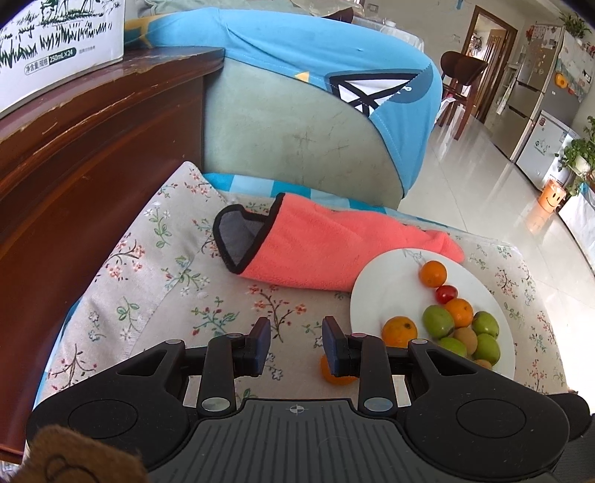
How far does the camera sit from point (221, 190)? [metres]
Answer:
0.353 m.
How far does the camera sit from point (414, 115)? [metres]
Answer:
0.302 m.
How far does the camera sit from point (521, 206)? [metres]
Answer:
1.496 m.
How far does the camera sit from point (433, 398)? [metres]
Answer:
0.058 m.
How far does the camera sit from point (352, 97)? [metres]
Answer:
0.300 m.
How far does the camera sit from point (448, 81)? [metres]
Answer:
2.100 m.
